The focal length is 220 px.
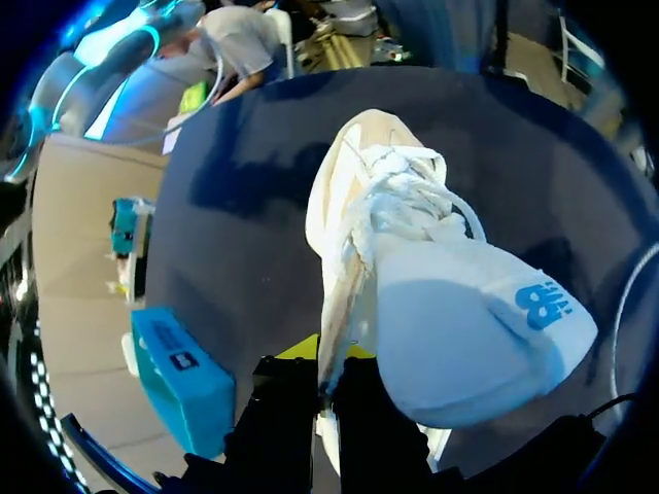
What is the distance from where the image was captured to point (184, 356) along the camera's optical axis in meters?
0.371

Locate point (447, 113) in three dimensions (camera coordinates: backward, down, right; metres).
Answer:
(-0.216, -0.186, 0.161)

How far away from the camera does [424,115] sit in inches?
9.12

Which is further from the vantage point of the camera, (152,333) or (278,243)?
(152,333)

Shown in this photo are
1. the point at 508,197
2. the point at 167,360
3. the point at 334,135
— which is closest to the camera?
the point at 508,197

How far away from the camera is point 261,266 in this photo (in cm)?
34.5

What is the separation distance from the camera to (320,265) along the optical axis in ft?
0.961

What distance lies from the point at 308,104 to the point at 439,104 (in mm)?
223

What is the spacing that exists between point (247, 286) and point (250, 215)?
125 millimetres

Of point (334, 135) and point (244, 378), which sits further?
point (244, 378)

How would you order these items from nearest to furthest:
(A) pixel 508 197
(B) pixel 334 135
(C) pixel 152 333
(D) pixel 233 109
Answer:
(A) pixel 508 197 → (B) pixel 334 135 → (C) pixel 152 333 → (D) pixel 233 109

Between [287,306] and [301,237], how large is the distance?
10.4cm

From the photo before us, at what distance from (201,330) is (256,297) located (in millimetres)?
230

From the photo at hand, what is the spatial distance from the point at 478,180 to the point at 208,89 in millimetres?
1932

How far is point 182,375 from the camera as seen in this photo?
314 mm

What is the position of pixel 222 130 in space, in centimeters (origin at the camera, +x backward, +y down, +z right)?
(-45.1, -31.5, -27.0)

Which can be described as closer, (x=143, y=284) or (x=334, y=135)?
(x=334, y=135)

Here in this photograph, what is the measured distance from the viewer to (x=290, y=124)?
339mm

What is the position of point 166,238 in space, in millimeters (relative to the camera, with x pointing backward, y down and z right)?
(-563, -45, -521)

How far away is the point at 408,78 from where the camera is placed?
24.0 cm

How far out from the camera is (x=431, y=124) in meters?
0.227

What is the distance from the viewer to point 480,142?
0.648 feet

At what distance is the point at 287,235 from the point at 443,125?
274mm
